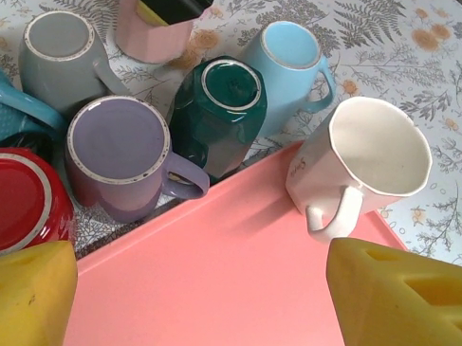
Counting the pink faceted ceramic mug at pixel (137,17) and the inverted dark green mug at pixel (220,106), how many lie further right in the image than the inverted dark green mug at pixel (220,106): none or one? None
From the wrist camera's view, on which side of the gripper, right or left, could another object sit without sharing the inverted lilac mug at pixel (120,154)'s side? Right
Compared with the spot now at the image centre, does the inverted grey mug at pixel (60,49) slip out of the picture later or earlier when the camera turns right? Earlier
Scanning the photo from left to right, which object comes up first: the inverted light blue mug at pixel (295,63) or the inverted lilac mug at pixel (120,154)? The inverted lilac mug
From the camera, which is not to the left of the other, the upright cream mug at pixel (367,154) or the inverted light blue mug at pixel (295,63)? The upright cream mug
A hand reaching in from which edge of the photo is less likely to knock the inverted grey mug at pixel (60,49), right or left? Right
